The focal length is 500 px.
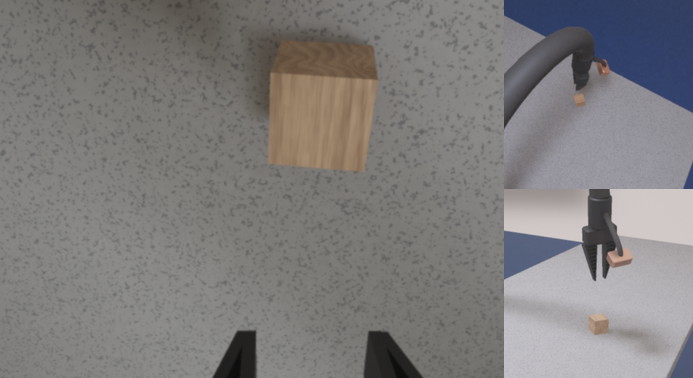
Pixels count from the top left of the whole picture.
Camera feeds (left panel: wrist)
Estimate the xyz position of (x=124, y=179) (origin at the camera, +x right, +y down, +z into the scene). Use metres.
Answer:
(-0.075, -0.006, 0.296)

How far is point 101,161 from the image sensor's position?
29.1 centimetres

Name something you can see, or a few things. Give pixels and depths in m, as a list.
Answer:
- block [321, 104]: 0.204 m

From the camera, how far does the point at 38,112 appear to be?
279 mm

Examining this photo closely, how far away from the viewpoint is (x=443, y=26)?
21.9cm

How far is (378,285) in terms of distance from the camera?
0.311 metres

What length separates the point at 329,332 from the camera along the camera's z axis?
0.342m

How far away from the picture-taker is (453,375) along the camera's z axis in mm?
347

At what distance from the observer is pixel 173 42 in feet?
0.800

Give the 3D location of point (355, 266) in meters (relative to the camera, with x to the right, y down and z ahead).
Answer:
(0.064, 0.048, 0.305)

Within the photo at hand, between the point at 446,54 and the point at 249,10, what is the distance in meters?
0.093

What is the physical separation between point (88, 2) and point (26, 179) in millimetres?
122

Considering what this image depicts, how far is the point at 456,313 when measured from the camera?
314mm
